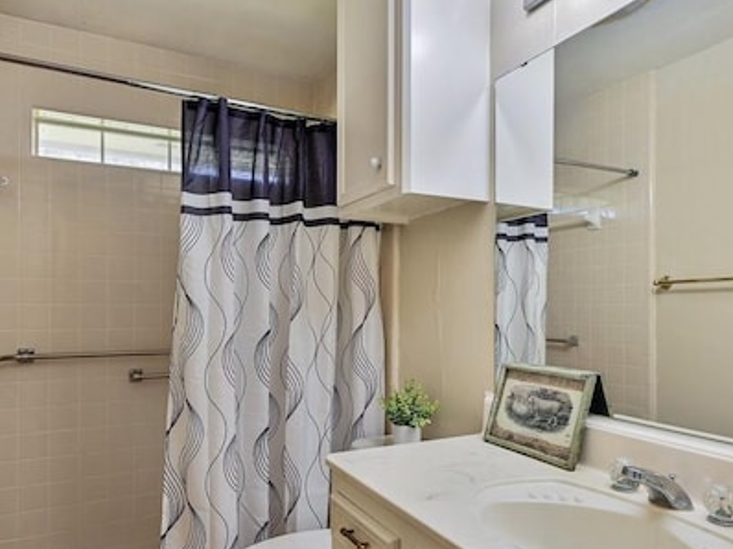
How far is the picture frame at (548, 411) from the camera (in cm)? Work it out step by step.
Endpoints: (550, 366), (529, 457)
Physical size ≈ 23.4 cm
Size in the image = √((550 - 529)² + (457 - 366)²) = 93 px
Focal length ≈ 520 px
Depth = focal length · physical size / size in the image = 520 · 23.4 / 93 = 130.8 cm
